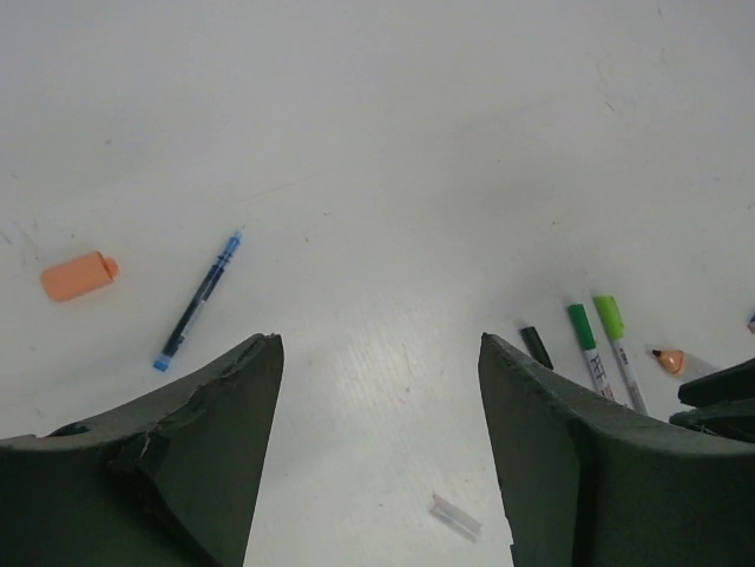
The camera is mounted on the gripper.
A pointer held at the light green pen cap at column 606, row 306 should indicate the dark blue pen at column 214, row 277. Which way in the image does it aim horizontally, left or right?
left
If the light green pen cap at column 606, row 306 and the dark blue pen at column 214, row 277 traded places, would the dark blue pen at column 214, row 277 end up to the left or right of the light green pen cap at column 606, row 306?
right
